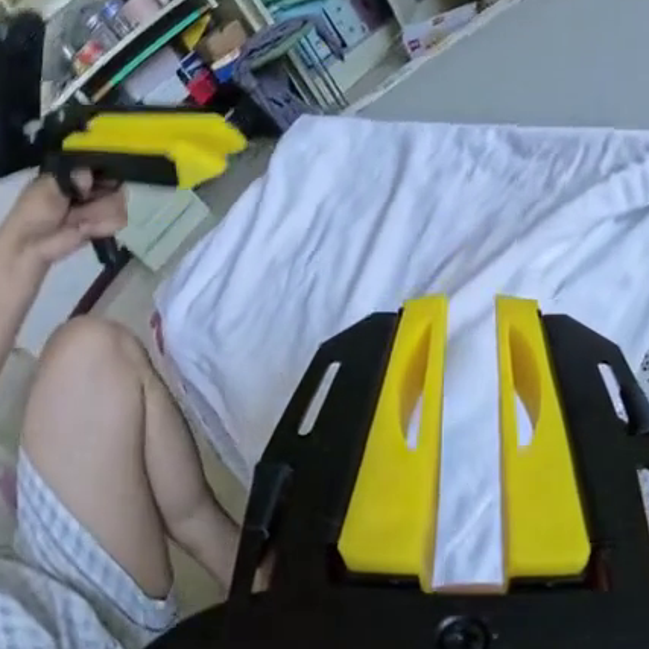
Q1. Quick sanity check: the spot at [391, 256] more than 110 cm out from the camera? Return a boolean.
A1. false

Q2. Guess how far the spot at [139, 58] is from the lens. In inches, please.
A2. 102 in

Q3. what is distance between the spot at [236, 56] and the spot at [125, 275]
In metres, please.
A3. 1.93 m

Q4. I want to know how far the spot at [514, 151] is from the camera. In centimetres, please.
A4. 50 cm

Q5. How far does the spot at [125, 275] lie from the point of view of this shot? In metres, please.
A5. 3.60 m

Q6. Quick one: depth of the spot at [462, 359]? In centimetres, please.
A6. 34 cm

